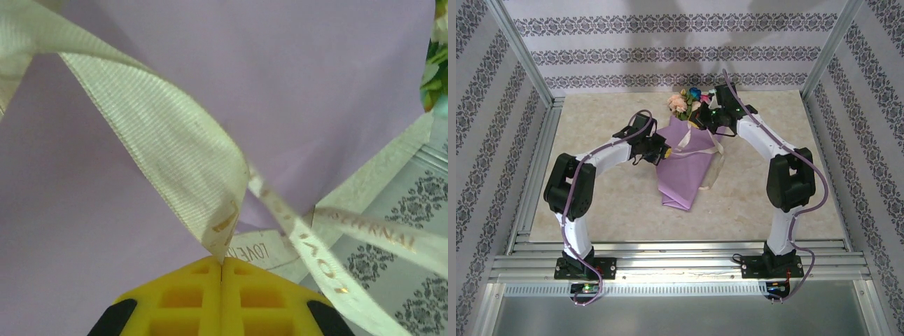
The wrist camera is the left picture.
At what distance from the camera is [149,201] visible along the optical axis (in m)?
0.165

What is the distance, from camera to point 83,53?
8.0 centimetres

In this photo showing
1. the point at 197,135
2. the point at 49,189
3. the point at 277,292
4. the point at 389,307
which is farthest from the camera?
the point at 389,307

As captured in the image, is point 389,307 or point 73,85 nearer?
point 73,85

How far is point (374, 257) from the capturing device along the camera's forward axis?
0.624 metres

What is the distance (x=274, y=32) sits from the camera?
14.8cm

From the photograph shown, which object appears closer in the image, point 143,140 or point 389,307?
point 143,140

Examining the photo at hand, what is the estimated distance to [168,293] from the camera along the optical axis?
2.78 inches

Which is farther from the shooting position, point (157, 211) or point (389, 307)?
point (389, 307)

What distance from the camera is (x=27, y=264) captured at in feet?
0.453

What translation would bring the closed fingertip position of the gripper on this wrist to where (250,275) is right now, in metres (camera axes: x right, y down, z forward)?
(0.008, -0.005, -0.017)

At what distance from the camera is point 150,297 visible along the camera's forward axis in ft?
0.214

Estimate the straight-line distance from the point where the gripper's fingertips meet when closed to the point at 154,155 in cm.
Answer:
4.5

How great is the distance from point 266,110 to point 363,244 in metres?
0.603

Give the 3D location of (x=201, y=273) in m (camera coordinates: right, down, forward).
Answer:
(-0.005, 0.029, 0.078)

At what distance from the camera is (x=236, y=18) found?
0.133 meters

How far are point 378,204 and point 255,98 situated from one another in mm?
628

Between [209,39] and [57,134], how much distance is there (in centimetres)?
8.0

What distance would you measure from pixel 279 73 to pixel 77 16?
10.6cm

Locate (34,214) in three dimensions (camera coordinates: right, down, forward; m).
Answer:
(-0.085, 0.020, 0.125)

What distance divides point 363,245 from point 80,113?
69.0cm

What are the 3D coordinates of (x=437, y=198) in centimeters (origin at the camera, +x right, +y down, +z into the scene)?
(49.2, 6.5, 61.5)

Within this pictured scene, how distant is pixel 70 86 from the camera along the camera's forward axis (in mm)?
104

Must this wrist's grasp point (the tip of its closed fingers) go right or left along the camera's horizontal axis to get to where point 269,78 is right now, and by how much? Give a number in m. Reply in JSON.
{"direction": "right", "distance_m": 0.028}

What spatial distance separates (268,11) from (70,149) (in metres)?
0.118

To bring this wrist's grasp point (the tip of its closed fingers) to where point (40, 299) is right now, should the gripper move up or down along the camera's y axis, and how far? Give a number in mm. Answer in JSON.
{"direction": "down", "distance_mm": 40}

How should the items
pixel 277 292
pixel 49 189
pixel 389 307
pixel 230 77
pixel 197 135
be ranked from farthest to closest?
pixel 389 307
pixel 230 77
pixel 49 189
pixel 197 135
pixel 277 292
